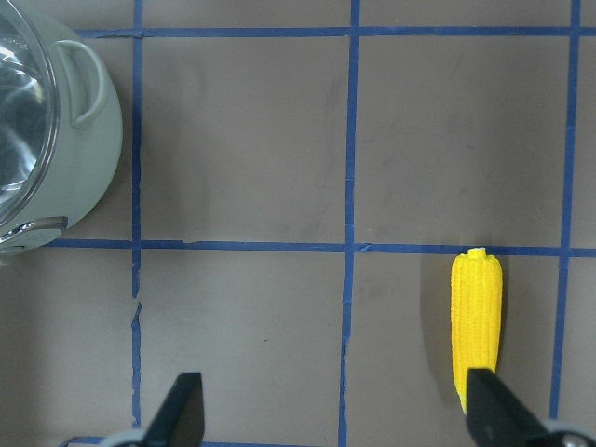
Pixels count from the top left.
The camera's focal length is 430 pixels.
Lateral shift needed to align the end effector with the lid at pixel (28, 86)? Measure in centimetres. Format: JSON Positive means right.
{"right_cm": -28.4}

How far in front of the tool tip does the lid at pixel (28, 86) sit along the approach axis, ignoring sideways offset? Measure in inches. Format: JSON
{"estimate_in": 11.1}

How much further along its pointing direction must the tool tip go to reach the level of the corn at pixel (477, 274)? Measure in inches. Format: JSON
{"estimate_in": 11.0}

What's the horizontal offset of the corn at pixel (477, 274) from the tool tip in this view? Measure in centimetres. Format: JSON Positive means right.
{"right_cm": 16.6}

